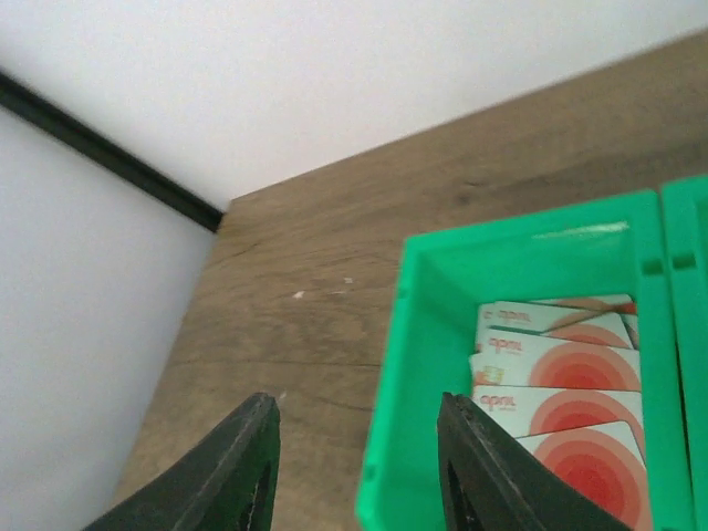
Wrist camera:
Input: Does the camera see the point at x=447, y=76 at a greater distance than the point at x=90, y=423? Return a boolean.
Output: False
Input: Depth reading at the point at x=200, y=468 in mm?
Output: It's 63 millimeters away.
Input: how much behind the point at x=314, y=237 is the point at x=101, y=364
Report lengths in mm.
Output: by 89 millimeters
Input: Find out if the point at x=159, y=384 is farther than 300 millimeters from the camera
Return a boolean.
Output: True
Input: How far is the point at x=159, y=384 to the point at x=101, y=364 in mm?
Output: ~91 millimeters
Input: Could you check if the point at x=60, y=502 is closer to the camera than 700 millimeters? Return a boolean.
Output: True
